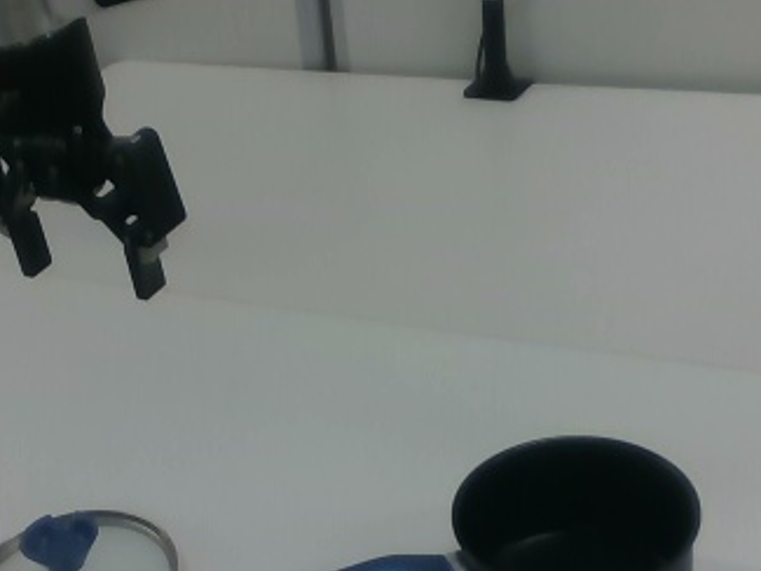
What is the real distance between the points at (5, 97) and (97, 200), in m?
0.078
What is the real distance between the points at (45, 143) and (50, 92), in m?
0.046
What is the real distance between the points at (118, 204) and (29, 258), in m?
0.099
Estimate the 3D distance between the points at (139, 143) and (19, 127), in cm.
6.5
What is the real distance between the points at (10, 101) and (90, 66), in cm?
4.9
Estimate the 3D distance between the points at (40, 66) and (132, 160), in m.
0.069
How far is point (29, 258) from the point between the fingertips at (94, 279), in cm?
4.6
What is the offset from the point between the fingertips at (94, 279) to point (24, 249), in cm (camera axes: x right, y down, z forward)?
-4.4, -1.9, 0.6
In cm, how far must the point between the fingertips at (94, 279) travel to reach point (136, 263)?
5.6
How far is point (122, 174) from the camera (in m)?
0.785
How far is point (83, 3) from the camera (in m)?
0.747
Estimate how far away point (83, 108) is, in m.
0.783
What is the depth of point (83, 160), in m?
0.798
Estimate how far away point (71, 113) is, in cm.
77.8
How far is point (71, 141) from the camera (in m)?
0.794
